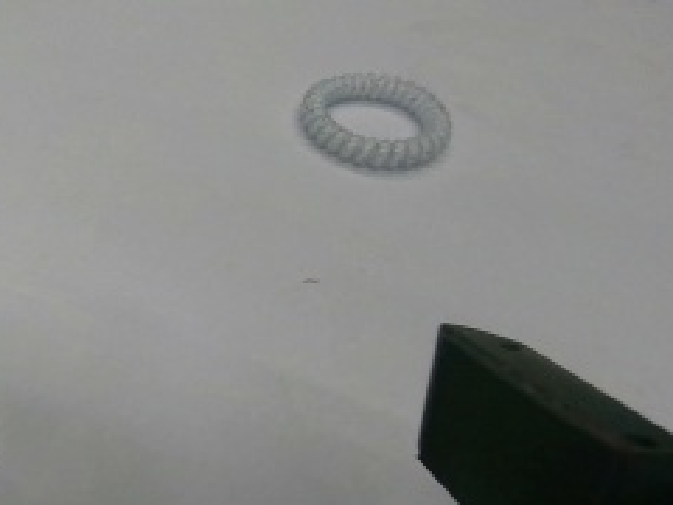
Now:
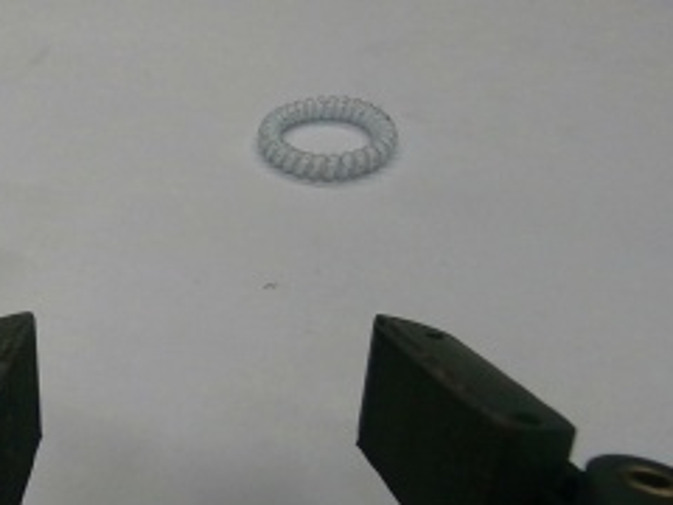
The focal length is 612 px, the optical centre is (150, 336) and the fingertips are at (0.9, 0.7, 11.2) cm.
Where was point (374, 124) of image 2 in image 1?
[426, 112]
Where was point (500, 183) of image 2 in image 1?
[557, 194]
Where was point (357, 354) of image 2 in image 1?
[414, 360]
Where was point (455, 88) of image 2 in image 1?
[510, 85]
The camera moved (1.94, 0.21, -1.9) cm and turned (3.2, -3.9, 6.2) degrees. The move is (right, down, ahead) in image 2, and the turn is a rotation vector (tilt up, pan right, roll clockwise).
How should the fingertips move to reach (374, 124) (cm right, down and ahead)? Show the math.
Same point in image 1: (426, 112)
Lens distortion: small
With the camera's turn undone = (426, 112) rotated by (-3.2, 3.9, -6.2) degrees = (447, 113)
Disparity in x = 447 - 374 = 73 px
Pixels from centre = 447 - 150 = 297 px
Depth = (focal length * move right - pixels from centre * move ahead) / disparity = (612 * 1.94 - 297 * (-1.9)) / 73 = (1187.28 - (-564.3)) / 73 = 1751.58 / 73 = 24.0 cm
Right of the camera = (x - centre x) * depth / focal length = (374 - 150) * 24.0 / 612 = 8.8 cm
Down from the camera = (y - centre y) * depth / focal length = (124 - 336) * 24.0 / 612 = -8.3 cm
From the fingertips = (right, down, depth) - fingertips = (8.8, -8.3, 24.0) - (0.9, 0.7, 11.2) = (7.9, -9.0, 12.8) cm
Between the fingers? no
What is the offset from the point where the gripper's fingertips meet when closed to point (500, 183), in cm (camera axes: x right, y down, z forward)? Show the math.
Same point in image 1: (557, 194)
Lens distortion: small
With the camera's turn undone = (557, 194) rotated by (-3.2, 3.9, -6.2) degrees = (597, 177)
Disparity in x = 597 - 500 = 97 px
Pixels from centre = 597 - 150 = 447 px
Depth = (focal length * move right - pixels from centre * move ahead) / disparity = (612 * 1.94 - 447 * (-1.9)) / 97 = (1187.28 - (-849.3)) / 97 = 2036.58 / 97 = 21.0 cm
Right of the camera = (x - centre x) * depth / focal length = (500 - 150) * 21.0 / 612 = 12.0 cm
Down from the camera = (y - centre y) * depth / focal length = (183 - 336) * 21.0 / 612 = -5.2 cm
From the fingertips = (right, down, depth) - fingertips = (12.0, -5.2, 21.0) - (0.9, 0.7, 11.2) = (11.1, -5.9, 9.8) cm
Between the fingers? no
